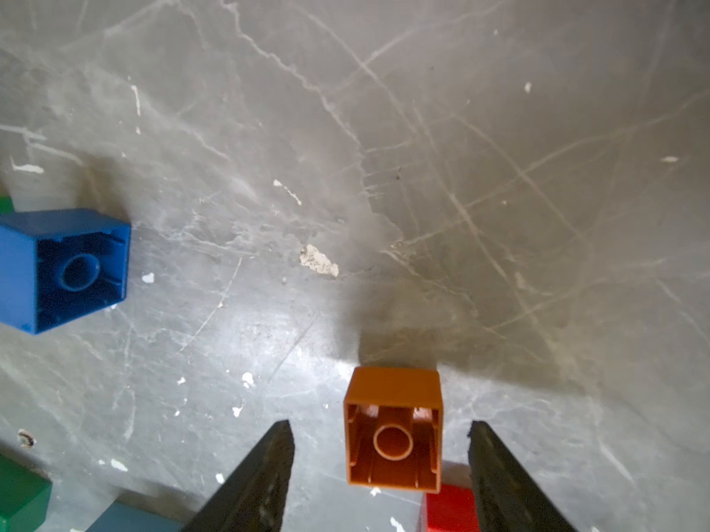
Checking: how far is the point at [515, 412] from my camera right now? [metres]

0.115

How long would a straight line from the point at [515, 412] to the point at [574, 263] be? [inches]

2.3

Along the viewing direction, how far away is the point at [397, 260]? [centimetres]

11.0

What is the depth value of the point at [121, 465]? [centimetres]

15.9

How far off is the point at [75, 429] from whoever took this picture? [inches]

6.2

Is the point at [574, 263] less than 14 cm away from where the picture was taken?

yes

